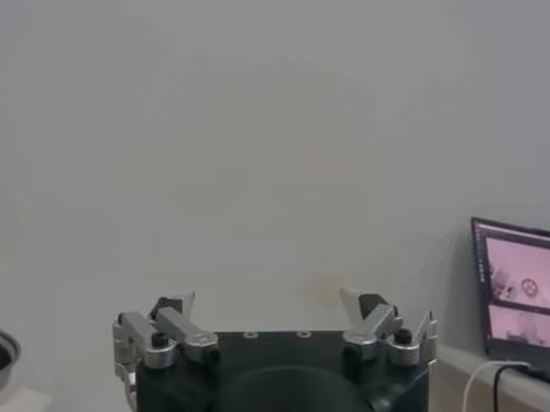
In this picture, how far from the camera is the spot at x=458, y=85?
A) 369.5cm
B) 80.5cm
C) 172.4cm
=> B)
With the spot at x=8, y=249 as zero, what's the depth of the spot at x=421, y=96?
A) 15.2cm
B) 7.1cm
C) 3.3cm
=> A)
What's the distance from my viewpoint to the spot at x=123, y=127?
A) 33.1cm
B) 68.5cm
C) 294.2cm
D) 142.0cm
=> B)
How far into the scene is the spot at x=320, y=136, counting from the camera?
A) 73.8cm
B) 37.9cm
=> A)
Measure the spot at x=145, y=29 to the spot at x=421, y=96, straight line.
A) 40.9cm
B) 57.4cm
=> B)
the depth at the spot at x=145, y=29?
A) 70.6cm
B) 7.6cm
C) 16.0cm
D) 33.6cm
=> A)
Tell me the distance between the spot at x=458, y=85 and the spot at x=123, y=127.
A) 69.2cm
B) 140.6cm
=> A)
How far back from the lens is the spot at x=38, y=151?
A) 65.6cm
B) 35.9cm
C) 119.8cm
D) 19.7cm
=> A)
